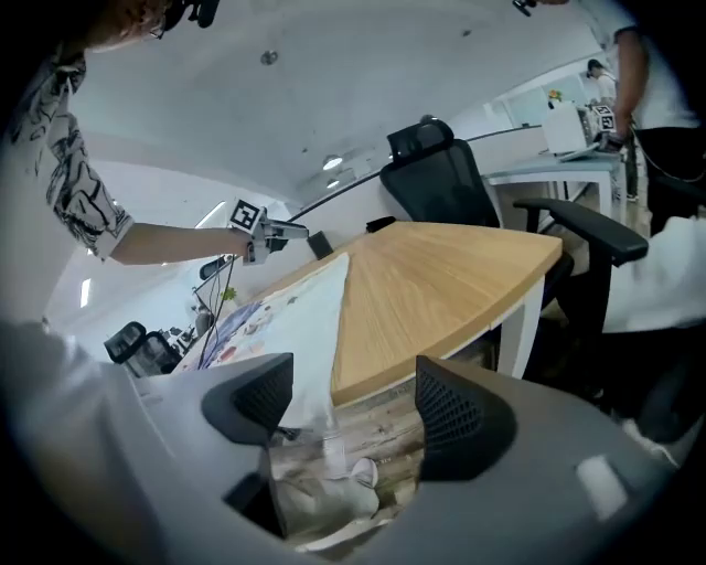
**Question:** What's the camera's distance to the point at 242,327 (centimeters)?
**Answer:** About 47.2 centimeters.

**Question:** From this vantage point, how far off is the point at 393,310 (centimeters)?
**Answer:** About 20.5 centimeters.

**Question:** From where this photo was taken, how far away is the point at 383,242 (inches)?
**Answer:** About 20.5 inches.

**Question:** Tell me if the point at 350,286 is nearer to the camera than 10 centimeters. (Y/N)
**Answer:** N.

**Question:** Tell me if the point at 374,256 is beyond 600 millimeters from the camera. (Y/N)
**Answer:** N.

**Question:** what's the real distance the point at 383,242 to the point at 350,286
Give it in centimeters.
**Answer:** About 24.2 centimeters.

